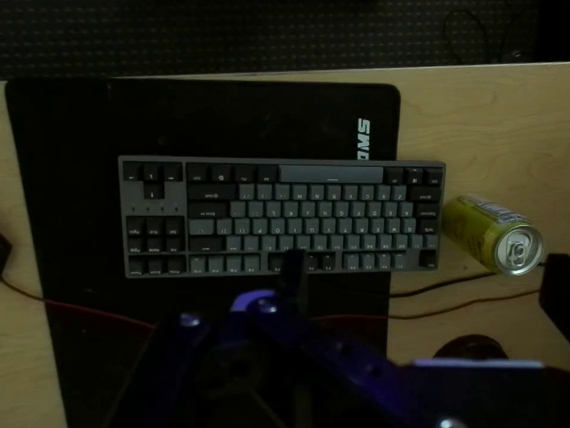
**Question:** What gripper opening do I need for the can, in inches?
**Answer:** 2.5 in

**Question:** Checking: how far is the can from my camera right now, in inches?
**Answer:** 17.8 in

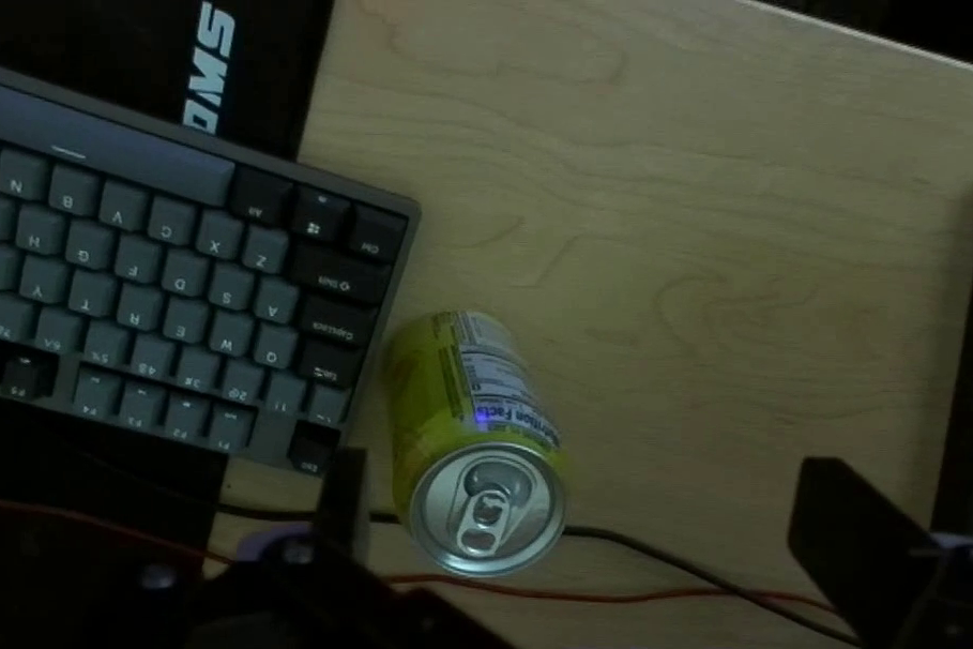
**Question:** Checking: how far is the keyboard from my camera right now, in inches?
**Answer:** 12.6 in

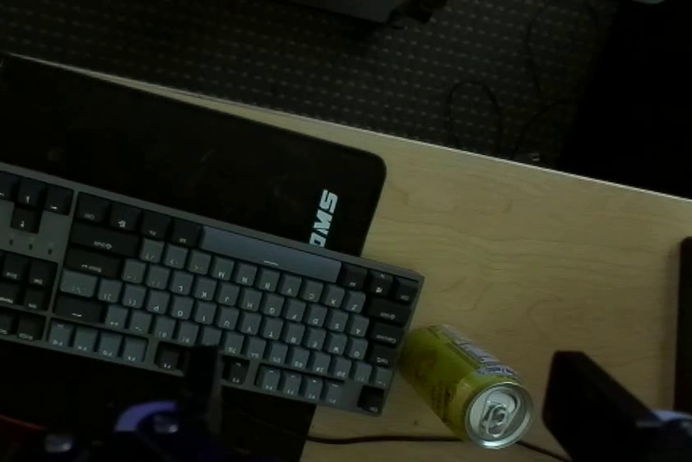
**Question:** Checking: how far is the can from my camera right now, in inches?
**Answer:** 18.3 in

